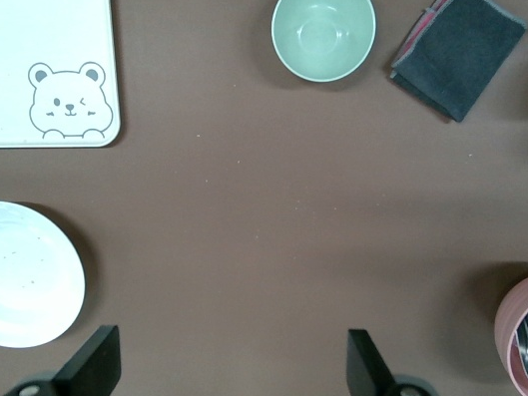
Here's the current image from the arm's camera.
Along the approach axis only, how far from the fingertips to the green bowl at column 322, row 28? 34.9 cm
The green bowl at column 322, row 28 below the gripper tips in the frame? no
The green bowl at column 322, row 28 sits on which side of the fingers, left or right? right
